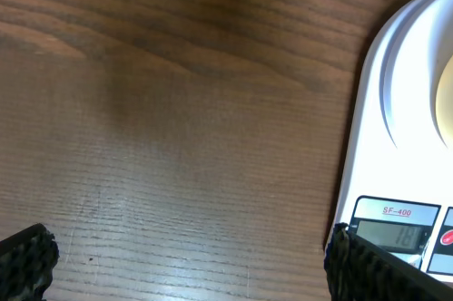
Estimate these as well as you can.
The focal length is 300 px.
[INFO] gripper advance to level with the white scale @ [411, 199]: 102 millimetres
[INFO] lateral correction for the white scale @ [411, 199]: right
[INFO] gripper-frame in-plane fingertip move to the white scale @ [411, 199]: 158 millimetres to the right, 59 millimetres down
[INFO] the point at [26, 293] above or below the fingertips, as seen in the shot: below
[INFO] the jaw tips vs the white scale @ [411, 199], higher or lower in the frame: lower
